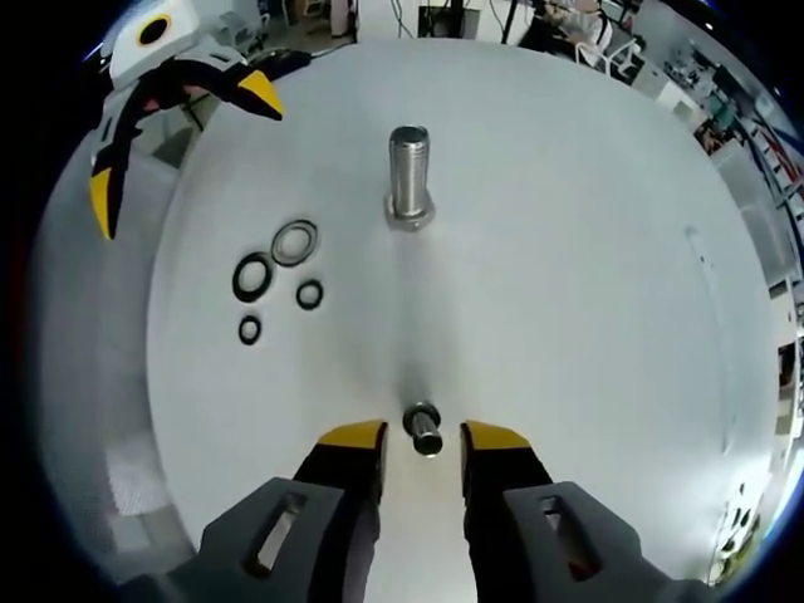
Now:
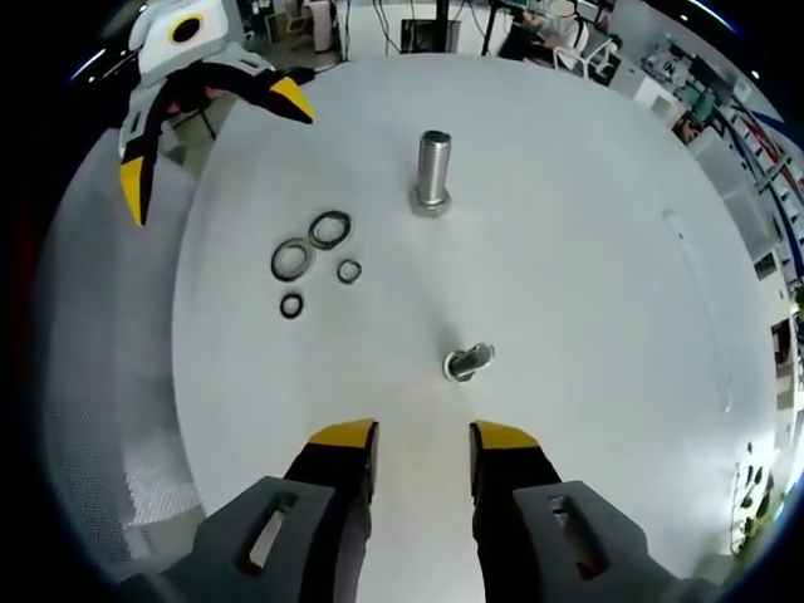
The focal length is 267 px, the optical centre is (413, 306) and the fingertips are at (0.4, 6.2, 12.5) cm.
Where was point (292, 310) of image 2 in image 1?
[250, 336]
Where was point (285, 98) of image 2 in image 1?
[253, 94]
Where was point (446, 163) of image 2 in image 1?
[425, 168]
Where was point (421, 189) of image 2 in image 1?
[396, 198]
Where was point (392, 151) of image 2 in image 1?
[374, 150]
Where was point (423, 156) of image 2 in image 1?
[396, 160]
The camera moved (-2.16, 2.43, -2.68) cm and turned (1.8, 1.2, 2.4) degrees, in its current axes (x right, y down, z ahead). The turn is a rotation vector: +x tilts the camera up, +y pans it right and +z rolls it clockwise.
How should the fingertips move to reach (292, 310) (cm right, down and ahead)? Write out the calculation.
In image 1: (250, 336)
Lens distortion: too large to triangulate
Depth ≈ 16.9 cm
Right of the camera ≈ -8.2 cm
Down from the camera ≈ 0.3 cm
From the fingertips = (right, down, depth) - fingertips = (-8.2, 0.3, 16.9) - (0.4, 6.2, 12.5) = (-8.6, -5.9, 4.4) cm
If I closed now, would that point be between the fingertips? no
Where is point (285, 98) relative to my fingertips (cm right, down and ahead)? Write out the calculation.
In image 1: (253, 94)
Lens distortion: too large to triangulate
Depth ≈ 13.5 cm
Right of the camera ≈ -9.5 cm
Down from the camera ≈ -15.5 cm
From the fingertips = (right, down, depth) - fingertips = (-9.5, -15.5, 13.5) - (0.4, 6.2, 12.5) = (-9.9, -21.7, 1.0) cm
If I closed now, would that point be between the fingertips? no
